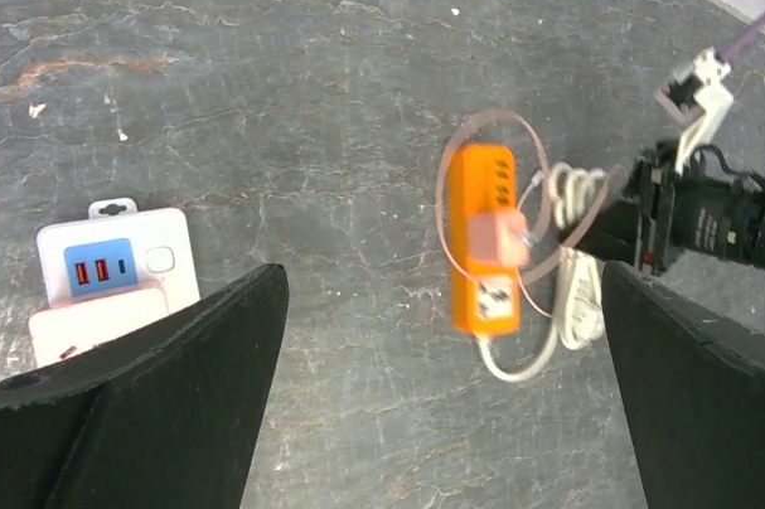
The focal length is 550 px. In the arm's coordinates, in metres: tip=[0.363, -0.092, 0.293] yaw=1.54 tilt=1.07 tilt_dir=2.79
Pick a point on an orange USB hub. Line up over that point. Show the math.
Orange USB hub: at (483, 161)
Going straight down, the gripper lands at: (252, 268)
Gap right in the picture ~ 0.179 m
Gap up in the picture ~ 0.089 m
Picture right, in the arm's axes = (cos(yaw), sin(yaw)) = (cos(1.54), sin(1.54)) = (0.031, 1.000)
Picture up, in the arm's axes = (-sin(yaw), cos(yaw)) = (-1.000, 0.031)
Move = gap right * picture right + gap up * picture up = 0.179 * (0.031, 1.000) + 0.089 * (-1.000, 0.031) = (-0.083, 0.182) m
Goal = tip + move = (0.363, -0.092) + (-0.083, 0.182) = (0.280, 0.090) m
Length of the move = sqrt((-0.083)**2 + 0.182**2) = 0.200 m
Lined up before the move (within 0.02 m)? 0.200 >= 0.02, so no
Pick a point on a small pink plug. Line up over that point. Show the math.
Small pink plug: at (498, 228)
Going straight down, the gripper lands at: (252, 268)
Gap right in the picture ~ 0.182 m
Gap up in the picture ~ 0.032 m
Picture right, in the arm's axes = (cos(yaw), sin(yaw)) = (cos(1.54), sin(1.54)) = (0.031, 1.000)
Picture up, in the arm's axes = (-sin(yaw), cos(yaw)) = (-1.000, 0.031)
Move = gap right * picture right + gap up * picture up = 0.182 * (0.031, 1.000) + 0.032 * (-1.000, 0.031) = (-0.026, 0.183) m
Goal = tip + move = (0.363, -0.092) + (-0.026, 0.183) = (0.337, 0.091) m
Length of the move = sqrt((-0.026)**2 + 0.183**2) = 0.185 m
Lined up before the move (within 0.02 m)? 0.185 >= 0.02, so no
